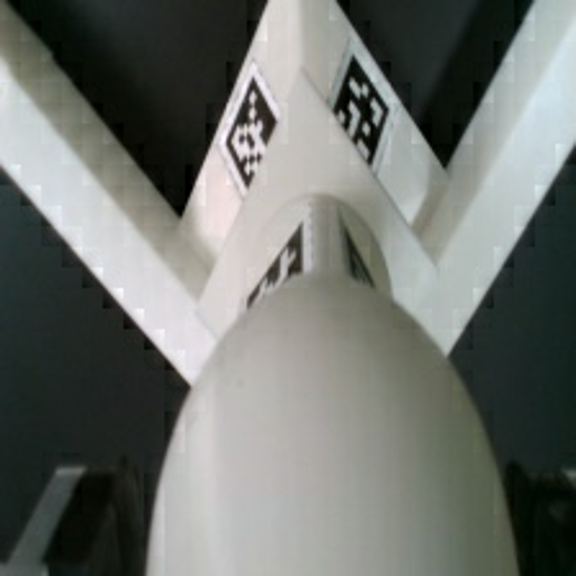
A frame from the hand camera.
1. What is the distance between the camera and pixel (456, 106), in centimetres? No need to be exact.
The image puts pixel (456, 106) at a depth of 18 centimetres.
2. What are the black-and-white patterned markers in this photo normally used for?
Such markers are normally used to help a camera identify and track the position and orientation of objects.
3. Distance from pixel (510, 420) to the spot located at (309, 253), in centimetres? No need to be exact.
Measured point to point, the spot located at (309, 253) and pixel (510, 420) are 18 centimetres apart.
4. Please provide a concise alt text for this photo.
A smooth, pale, rounded object stands in front of an angular white structure against a dark background.
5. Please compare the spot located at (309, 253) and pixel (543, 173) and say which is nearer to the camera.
Between the spot located at (309, 253) and pixel (543, 173), the one closer to the camera is the spot located at (309, 253).
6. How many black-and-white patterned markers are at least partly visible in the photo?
Four black-and-white patterned markers are at least partly visible.
